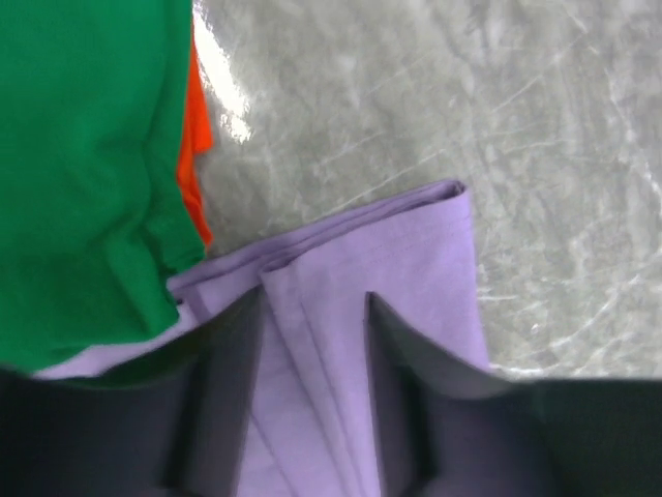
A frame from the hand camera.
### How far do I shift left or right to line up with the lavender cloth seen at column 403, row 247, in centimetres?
4.4 centimetres to the right

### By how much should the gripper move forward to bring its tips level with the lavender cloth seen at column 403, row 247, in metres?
0.056 metres

